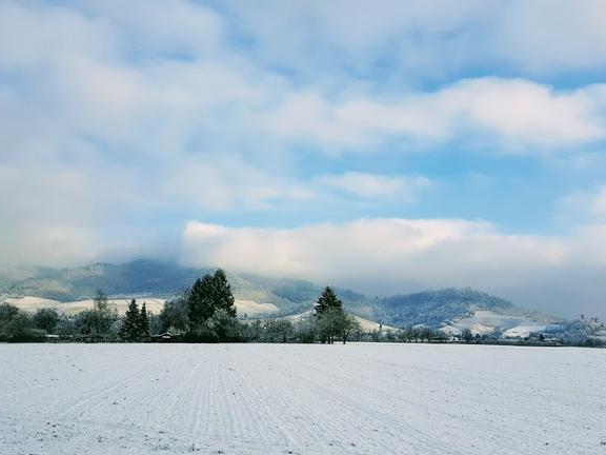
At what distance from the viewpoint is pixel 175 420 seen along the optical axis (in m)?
17.5

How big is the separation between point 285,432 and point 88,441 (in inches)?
213

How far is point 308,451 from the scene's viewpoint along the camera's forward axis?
13.3 m

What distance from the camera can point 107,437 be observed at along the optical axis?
14587 millimetres

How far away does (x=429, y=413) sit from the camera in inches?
789

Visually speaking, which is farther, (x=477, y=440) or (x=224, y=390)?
(x=224, y=390)

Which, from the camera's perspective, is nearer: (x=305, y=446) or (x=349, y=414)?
(x=305, y=446)

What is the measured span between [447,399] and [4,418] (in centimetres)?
1780

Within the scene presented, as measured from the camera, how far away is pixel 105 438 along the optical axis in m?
14.4

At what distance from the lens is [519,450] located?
13.9m

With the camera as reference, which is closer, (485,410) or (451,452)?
(451,452)

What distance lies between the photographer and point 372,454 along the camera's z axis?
42.7 feet

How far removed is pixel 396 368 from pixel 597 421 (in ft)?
94.2

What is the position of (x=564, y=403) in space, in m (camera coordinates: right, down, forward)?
(11.36, 7.67, 23.38)

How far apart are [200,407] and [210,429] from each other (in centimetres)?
491

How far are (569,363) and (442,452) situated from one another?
5137 centimetres

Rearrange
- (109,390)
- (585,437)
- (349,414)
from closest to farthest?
(585,437) < (349,414) < (109,390)

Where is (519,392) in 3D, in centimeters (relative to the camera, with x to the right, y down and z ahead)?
(1124, 858, 2795)

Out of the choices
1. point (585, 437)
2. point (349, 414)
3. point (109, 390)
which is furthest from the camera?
point (109, 390)

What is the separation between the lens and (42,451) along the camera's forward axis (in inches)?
501

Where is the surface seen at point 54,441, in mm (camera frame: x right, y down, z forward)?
(-6409, 5524, 13827)

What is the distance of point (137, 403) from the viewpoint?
21435 millimetres

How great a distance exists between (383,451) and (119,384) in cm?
1958
